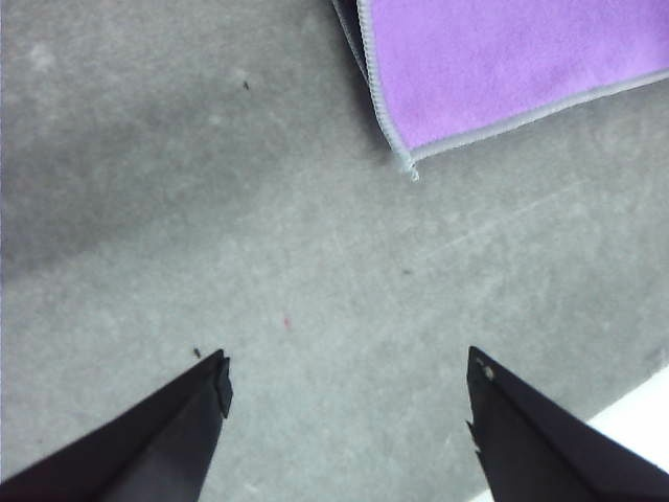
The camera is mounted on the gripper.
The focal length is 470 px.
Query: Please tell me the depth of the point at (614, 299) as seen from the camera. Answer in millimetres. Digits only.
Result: 309
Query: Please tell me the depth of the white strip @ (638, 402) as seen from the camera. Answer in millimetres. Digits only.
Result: 324
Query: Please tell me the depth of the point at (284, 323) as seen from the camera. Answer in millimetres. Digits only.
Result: 237
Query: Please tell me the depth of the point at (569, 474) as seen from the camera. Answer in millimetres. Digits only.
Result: 76
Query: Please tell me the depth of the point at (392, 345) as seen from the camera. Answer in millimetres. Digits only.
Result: 258
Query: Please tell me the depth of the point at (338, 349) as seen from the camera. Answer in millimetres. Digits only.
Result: 248
